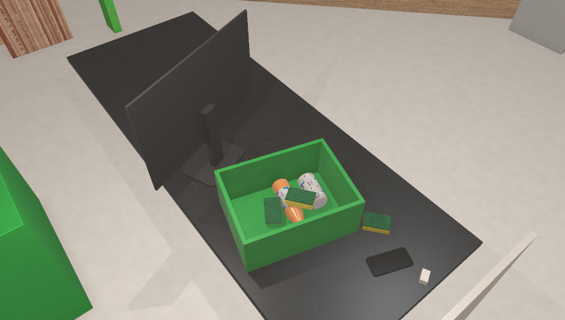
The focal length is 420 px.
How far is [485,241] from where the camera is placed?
7.325 feet

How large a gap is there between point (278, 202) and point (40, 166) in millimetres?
1858

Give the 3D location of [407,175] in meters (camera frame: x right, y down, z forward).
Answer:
(0.752, 0.094, 2.529)

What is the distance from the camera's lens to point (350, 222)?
1363 mm

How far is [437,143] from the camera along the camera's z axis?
2.711 m

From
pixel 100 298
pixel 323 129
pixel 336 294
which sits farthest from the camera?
pixel 100 298

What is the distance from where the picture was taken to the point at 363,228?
1427mm

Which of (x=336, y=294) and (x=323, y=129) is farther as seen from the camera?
(x=323, y=129)

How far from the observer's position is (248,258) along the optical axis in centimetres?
126.8

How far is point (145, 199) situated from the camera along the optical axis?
7.902 feet

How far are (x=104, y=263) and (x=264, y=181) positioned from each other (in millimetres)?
1142

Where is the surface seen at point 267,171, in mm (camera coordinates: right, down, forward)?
(-53, 39, 1475)

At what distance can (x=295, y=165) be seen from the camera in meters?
1.514

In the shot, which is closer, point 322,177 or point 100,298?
point 322,177

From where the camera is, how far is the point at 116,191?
2.446 metres

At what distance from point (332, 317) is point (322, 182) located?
0.505 metres

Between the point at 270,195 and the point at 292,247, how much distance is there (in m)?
0.259

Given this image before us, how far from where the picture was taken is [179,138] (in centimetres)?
136.6

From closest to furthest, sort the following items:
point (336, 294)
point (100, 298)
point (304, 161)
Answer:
point (336, 294) < point (304, 161) < point (100, 298)

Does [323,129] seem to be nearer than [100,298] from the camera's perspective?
Yes

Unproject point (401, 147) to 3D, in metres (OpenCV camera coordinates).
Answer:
(0.760, -0.079, 2.683)

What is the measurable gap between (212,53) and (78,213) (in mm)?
1493

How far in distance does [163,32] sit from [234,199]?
1.196 m
